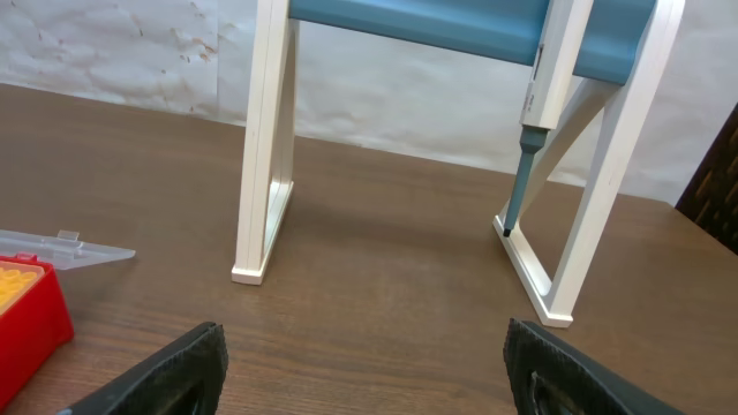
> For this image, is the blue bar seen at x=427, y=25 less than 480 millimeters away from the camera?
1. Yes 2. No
1
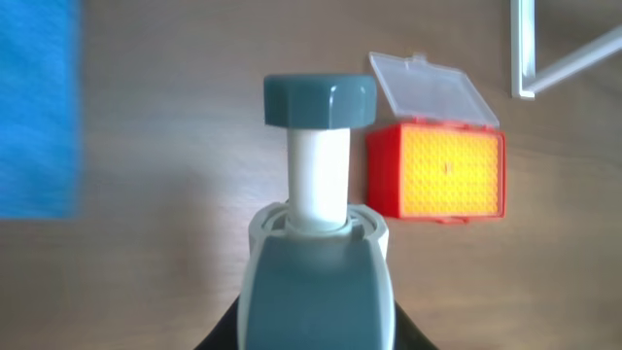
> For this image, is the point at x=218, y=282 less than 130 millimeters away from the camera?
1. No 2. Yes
1
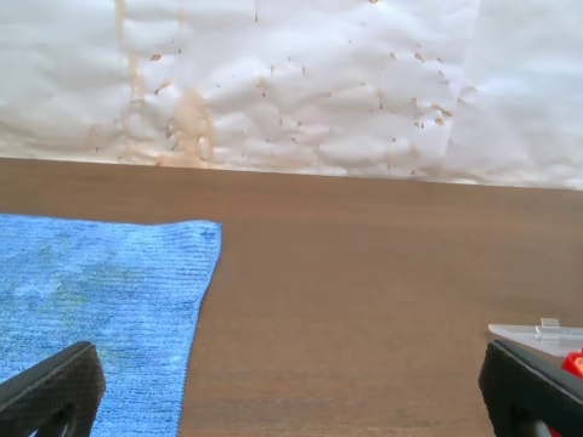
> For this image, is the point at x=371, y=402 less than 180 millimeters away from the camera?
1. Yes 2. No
2
